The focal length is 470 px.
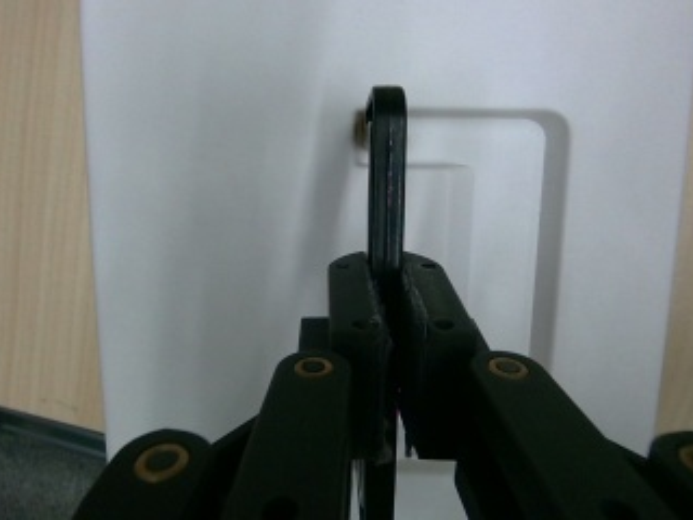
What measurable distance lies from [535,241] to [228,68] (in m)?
0.089

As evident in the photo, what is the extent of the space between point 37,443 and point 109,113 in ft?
4.329

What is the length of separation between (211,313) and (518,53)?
105mm

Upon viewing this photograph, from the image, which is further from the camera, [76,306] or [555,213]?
[76,306]

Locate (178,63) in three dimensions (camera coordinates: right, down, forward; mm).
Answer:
(-43, -51, 119)

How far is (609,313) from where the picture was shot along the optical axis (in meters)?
0.119

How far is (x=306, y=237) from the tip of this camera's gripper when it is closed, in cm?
2.7

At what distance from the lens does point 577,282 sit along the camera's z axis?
11.8 cm

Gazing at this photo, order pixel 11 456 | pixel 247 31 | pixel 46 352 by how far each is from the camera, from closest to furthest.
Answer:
pixel 247 31, pixel 46 352, pixel 11 456

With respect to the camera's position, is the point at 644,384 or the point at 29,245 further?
the point at 29,245

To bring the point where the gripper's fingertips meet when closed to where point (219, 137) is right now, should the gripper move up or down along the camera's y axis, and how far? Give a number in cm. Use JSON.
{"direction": "up", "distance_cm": 3.9}

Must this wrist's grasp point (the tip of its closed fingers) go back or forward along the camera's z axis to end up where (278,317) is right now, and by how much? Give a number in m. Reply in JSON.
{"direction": "forward", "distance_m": 0.021}

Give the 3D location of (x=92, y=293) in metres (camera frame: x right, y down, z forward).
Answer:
(-0.122, 0.016, 0.222)

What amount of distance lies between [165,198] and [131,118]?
2.3 centimetres

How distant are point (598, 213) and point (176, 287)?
0.114 metres

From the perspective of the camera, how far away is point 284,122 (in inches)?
4.71

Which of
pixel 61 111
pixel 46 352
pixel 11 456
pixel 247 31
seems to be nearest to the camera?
pixel 247 31

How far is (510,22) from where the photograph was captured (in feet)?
0.350

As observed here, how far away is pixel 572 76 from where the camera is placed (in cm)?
10.7

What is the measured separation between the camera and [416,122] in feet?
0.385

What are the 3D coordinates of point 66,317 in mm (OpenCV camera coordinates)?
(-138, 28, 226)

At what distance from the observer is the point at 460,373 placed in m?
0.077

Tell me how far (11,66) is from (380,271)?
0.687 feet

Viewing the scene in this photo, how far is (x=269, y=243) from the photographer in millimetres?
128

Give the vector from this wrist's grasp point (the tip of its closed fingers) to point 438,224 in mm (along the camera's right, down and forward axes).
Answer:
(15, -16, 10)

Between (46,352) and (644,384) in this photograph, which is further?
(46,352)

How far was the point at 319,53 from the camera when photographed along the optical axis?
11.4 centimetres
